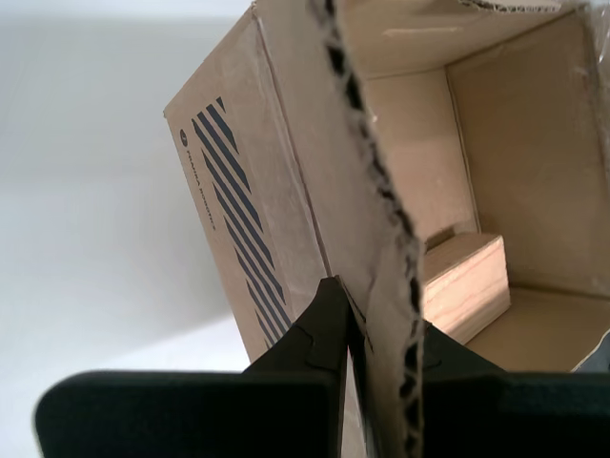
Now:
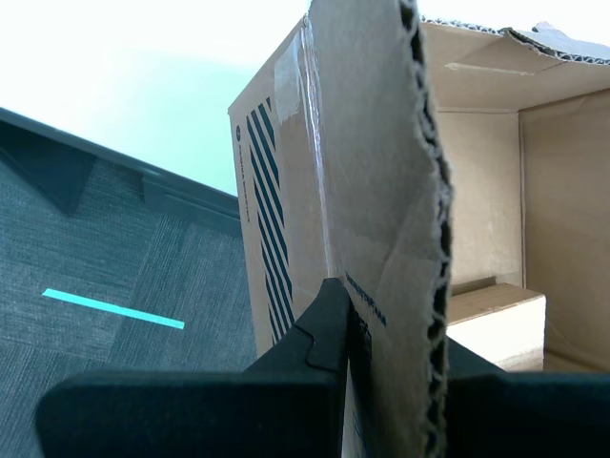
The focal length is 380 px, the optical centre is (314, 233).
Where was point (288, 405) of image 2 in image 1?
on the gripper
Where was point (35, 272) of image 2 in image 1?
out of view
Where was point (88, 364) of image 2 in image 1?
hidden
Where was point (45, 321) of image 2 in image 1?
out of view
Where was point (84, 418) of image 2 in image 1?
on the gripper
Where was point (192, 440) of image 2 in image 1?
on the gripper
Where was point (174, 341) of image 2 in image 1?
hidden
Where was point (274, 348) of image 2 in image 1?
on the gripper
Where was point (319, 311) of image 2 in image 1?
on the gripper
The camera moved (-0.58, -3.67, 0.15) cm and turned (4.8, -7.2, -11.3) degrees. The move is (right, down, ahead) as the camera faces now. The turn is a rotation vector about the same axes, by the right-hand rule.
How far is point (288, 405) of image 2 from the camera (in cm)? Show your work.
Match in image 1: it moves with the camera, so can't triangulate
Depth by eye ≈ 3.6 cm
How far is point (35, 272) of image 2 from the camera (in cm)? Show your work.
Match in image 1: out of view, so can't triangulate
Depth by eye ≈ 81.7 cm
